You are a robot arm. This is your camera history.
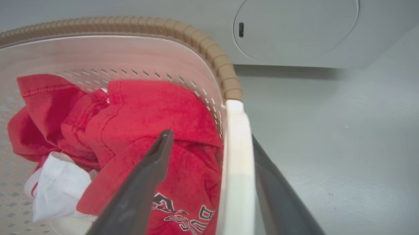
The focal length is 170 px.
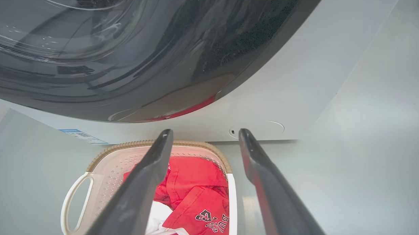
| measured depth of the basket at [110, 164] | 34 cm |
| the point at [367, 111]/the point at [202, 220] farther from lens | the point at [367, 111] |
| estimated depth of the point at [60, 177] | 54 cm |
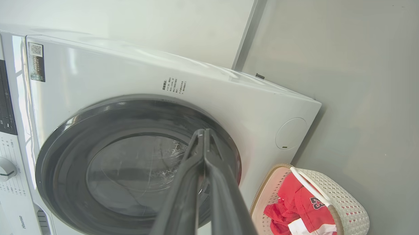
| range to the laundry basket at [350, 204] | 33 cm |
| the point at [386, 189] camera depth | 32 cm |
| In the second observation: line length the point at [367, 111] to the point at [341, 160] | 14 cm |
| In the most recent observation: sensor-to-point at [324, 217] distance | 36 cm |
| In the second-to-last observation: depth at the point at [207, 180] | 29 cm |
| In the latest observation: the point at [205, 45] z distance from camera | 88 cm |
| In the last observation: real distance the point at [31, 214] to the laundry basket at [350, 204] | 80 cm |
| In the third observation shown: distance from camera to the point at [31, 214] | 41 cm |
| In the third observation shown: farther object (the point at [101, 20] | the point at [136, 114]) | the point at [101, 20] |
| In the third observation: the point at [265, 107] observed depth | 44 cm |
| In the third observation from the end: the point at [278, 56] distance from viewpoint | 21 cm |
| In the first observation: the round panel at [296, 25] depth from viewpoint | 17 cm |
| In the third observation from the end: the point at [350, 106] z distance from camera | 19 cm |
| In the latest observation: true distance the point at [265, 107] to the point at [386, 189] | 31 cm |
